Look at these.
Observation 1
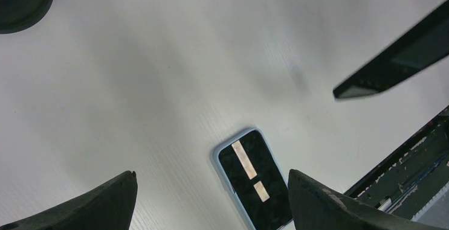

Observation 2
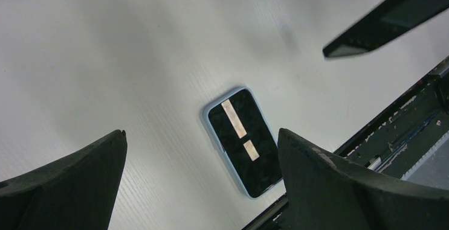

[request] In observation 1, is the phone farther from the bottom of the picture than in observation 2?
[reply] no
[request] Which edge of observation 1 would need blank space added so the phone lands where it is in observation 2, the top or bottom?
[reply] bottom
